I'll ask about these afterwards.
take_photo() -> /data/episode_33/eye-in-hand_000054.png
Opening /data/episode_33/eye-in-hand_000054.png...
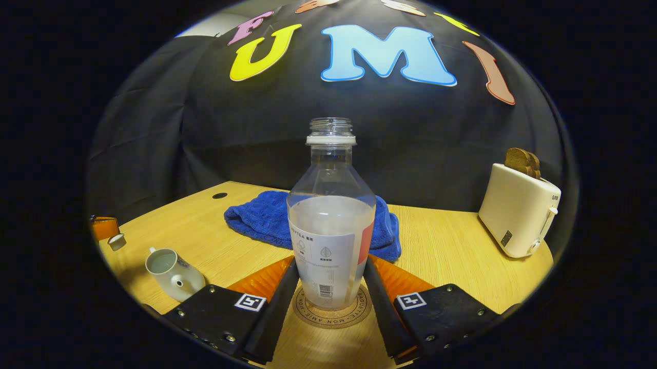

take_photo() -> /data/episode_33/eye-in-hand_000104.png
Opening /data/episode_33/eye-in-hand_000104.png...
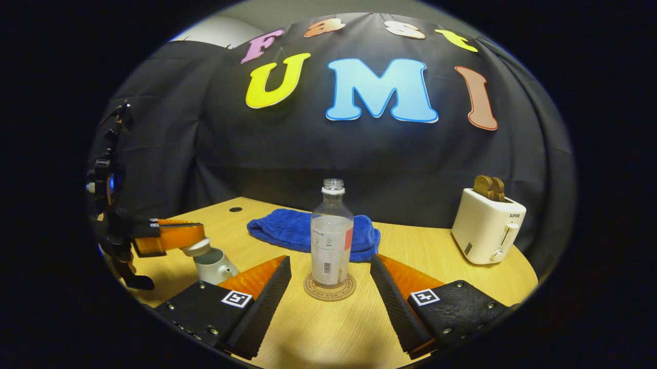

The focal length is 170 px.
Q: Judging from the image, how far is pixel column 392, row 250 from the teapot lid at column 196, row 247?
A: 0.408 metres
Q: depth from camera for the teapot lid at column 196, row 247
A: 0.167 metres
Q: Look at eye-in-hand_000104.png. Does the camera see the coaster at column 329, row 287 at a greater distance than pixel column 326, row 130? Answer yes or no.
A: no
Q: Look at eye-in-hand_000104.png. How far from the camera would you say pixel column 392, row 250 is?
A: 0.361 metres
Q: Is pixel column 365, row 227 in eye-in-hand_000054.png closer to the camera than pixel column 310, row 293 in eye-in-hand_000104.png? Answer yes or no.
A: yes
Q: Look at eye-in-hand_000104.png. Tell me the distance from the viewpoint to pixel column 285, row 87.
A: 0.545 metres
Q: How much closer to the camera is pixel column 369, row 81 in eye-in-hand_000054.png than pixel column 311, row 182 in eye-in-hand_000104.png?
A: 0.279 metres
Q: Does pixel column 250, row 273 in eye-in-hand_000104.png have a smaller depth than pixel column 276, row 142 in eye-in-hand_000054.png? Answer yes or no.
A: yes
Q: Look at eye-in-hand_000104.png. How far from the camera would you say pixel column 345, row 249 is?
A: 0.215 metres
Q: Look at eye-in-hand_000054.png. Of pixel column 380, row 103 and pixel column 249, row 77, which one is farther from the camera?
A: pixel column 249, row 77
